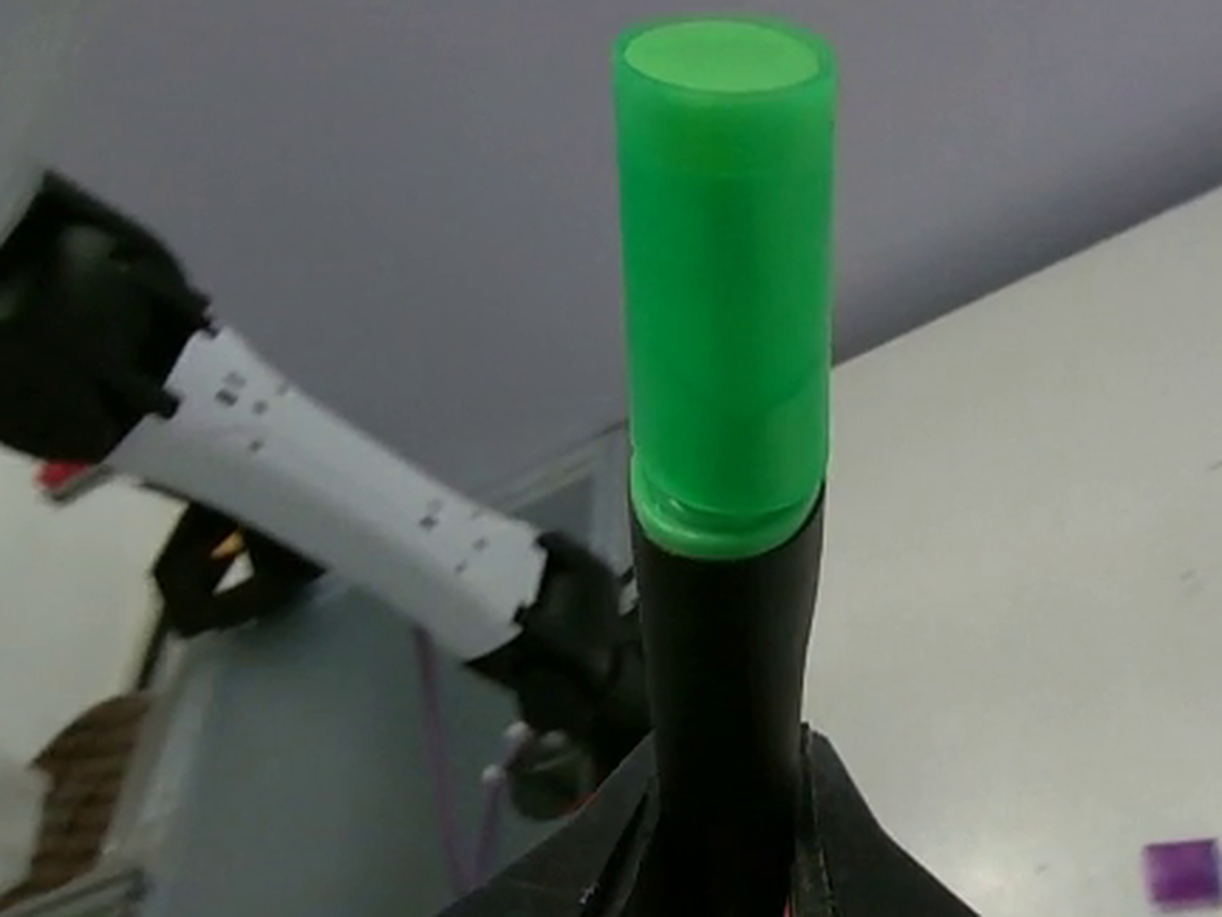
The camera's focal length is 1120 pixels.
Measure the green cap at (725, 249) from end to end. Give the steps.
Actual span ≈ 3.8 cm
Endpoints: (725, 18), (725, 556)
Span in the image = 556 - 18 = 538 px
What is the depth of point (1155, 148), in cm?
73.7
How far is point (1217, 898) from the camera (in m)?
0.48
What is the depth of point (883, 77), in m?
0.69
